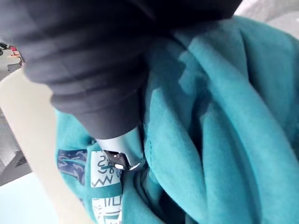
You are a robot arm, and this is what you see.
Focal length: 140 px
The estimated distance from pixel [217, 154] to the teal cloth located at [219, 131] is 0.8 cm.
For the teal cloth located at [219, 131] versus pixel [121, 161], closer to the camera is the teal cloth located at [219, 131].
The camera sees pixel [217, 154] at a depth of 5.2 cm.
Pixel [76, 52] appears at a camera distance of 4.4 cm.
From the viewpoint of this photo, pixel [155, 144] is 6.2 cm away.
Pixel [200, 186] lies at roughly 5.4 cm from the camera.
